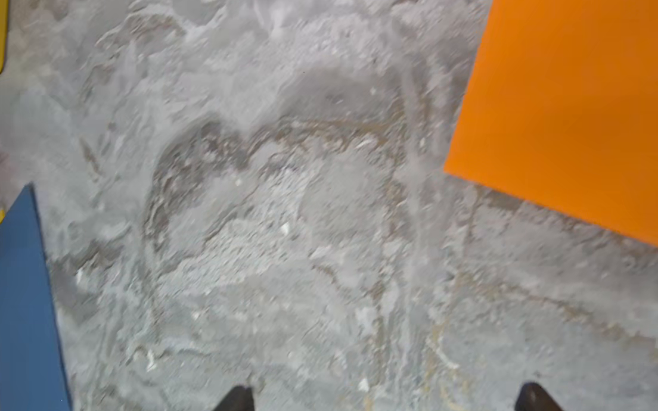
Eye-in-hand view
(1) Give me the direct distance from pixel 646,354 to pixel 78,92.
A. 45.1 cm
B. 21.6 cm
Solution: A
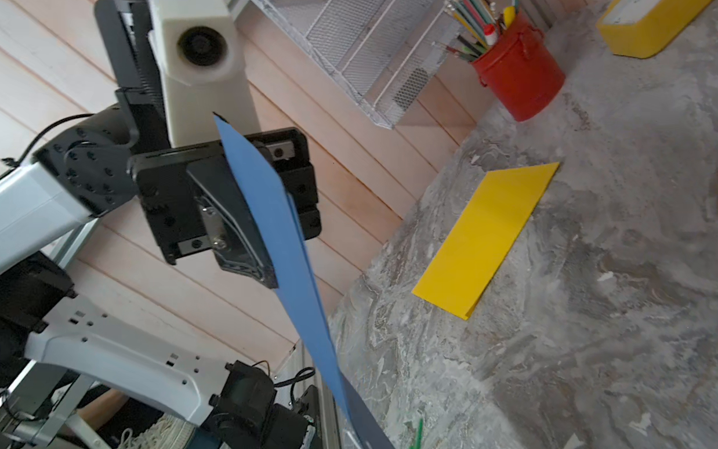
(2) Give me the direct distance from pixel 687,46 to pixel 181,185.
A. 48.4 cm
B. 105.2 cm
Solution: A
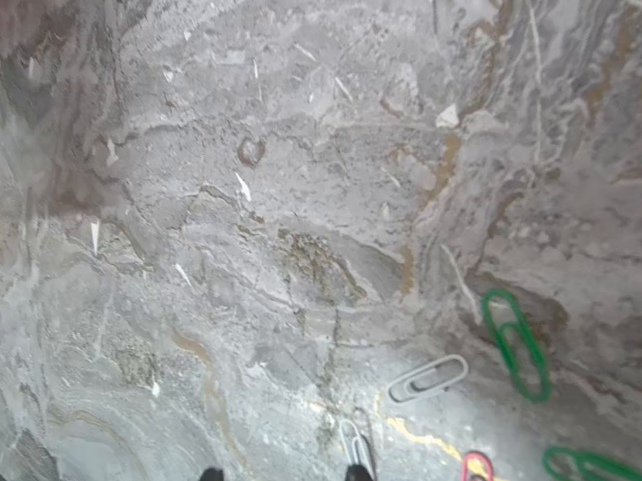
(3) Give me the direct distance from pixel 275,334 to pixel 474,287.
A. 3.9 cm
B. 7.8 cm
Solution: B
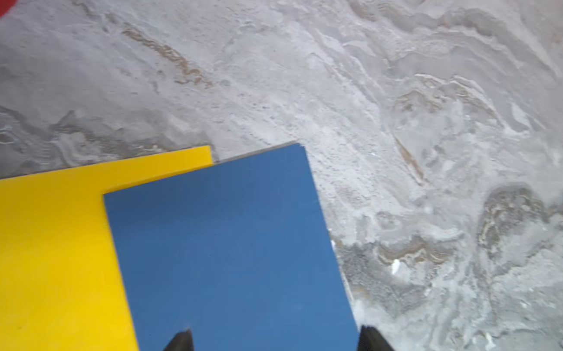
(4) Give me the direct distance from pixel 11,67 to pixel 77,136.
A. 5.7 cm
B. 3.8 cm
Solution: A
